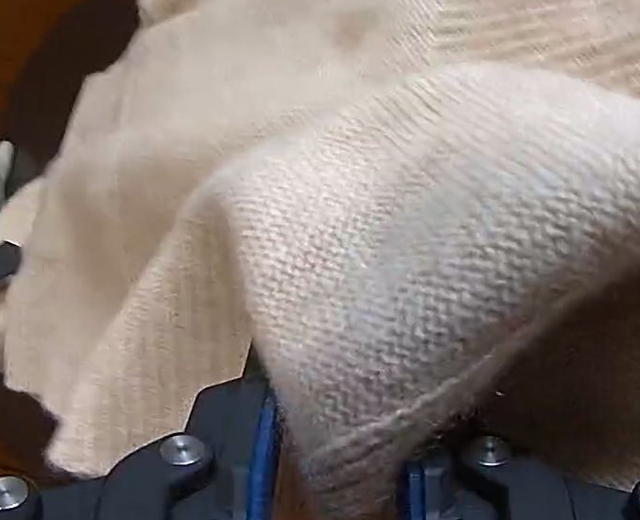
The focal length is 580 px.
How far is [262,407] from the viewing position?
0.096m

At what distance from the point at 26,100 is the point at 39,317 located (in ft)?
1.857

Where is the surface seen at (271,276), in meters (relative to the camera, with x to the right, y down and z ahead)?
(-0.008, 0.003, 0.099)

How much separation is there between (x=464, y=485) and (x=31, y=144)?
2.048ft

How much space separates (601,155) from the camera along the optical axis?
78mm

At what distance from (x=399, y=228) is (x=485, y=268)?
17mm

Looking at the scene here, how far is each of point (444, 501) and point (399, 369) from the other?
0.069ft

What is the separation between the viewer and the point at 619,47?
0.113m

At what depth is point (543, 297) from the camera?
80mm

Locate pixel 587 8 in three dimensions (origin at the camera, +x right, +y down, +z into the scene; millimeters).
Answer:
(65, -59, 120)

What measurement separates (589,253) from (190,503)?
6.6 centimetres

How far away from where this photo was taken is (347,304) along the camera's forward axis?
9.1cm

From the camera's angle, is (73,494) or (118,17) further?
(118,17)

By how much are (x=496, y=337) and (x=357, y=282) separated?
0.92 inches

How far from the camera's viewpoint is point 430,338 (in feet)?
0.272

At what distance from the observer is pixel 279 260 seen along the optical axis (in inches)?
3.93

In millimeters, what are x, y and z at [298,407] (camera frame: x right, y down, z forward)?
(-3, 24, 91)

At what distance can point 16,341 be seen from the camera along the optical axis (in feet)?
0.933

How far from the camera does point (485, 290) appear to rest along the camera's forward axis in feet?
0.265
